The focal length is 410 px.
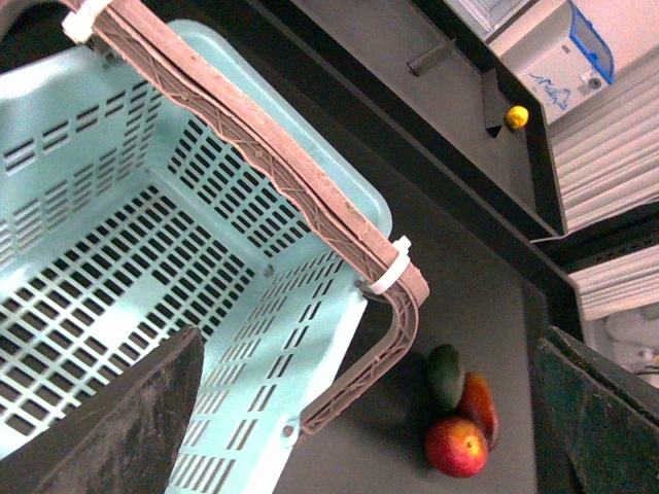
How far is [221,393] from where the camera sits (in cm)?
37.7

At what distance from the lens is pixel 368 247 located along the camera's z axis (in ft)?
0.748

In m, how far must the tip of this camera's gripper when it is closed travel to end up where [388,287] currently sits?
0.138

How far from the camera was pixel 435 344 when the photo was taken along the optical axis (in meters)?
0.675

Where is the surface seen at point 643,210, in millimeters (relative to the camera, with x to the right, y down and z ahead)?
(702, -92, 909)

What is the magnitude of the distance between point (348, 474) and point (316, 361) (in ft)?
0.853

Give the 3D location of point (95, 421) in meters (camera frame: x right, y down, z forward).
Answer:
(-0.038, 0.028, 0.066)

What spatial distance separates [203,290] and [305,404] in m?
0.245

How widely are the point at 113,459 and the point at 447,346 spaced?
24.87 inches

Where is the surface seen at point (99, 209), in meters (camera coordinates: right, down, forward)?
(-0.247, -0.045, 0.439)

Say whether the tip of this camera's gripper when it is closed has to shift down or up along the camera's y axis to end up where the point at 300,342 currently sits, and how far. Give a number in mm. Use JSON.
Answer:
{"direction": "down", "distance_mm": 57}

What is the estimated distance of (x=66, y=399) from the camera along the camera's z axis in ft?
1.175

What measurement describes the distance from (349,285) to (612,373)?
0.292 metres

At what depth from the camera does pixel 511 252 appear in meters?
0.925

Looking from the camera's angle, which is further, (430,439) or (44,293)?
(430,439)

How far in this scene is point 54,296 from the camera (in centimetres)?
38.9

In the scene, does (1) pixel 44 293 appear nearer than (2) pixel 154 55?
No

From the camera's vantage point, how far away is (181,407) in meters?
0.089

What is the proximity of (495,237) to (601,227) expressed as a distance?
0.941 ft

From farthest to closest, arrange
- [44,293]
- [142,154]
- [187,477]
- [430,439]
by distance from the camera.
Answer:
[430,439], [142,154], [44,293], [187,477]

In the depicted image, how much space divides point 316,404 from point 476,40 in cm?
148.0

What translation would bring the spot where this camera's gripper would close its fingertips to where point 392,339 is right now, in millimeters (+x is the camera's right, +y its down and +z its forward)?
(29, 31, 144)

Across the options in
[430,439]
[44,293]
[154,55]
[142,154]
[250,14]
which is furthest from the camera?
[250,14]

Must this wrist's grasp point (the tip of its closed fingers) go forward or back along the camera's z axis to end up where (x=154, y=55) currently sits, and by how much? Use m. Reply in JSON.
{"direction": "forward", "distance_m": 0.100}

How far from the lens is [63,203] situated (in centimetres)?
36.5

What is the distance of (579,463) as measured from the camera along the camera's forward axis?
0.281ft

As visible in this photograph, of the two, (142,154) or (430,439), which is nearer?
(142,154)
